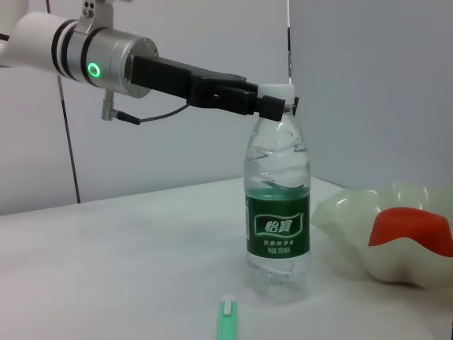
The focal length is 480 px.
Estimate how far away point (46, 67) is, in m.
0.44
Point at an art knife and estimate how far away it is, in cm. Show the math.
Location: (224, 339)
Edges: (216, 336), (235, 337)
Apparent size = sqrt((235 - 216)^2 + (337 - 336)^2) = 19 px
True size: about 1.5 cm
Distance from the camera = focal length * true size / apparent size = 480 * 1.5 / 19 = 37.9 cm
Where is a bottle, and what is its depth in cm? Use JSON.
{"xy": [277, 213], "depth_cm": 42.0}
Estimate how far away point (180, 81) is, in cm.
40.6
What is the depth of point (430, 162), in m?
0.63
